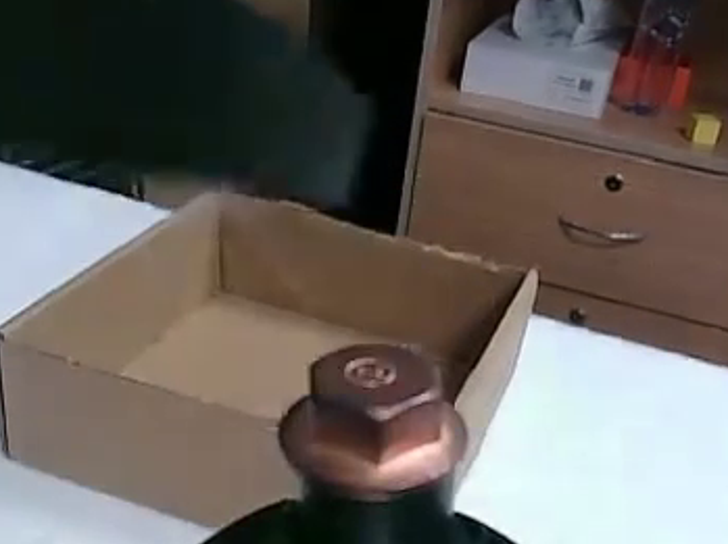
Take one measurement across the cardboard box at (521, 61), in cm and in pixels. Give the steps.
Physical span: about 18.4 cm
Edges: (468, 51), (609, 80)
Span in the image = sqrt((609 - 468)^2 + (80 - 51)^2) = 144 px
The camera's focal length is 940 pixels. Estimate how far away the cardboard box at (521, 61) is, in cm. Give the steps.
Distance = focal length * physical span / span in the image = 940 * 18.4 / 144 = 120.1 cm
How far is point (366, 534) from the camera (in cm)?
11.9
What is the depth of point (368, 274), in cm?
42.7
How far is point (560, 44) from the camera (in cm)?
126.5
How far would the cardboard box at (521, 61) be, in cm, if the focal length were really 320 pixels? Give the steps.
Distance = focal length * physical span / span in the image = 320 * 18.4 / 144 = 40.9 cm
